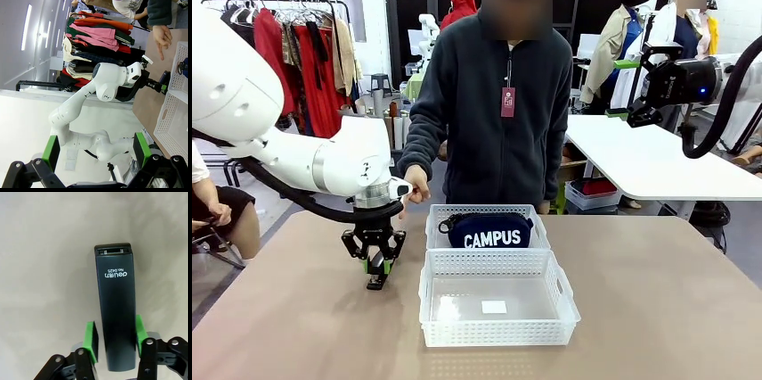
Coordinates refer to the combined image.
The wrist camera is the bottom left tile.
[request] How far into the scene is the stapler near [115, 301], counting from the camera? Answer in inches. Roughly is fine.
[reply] around 5 in
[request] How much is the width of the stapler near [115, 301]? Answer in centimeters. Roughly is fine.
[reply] around 3 cm
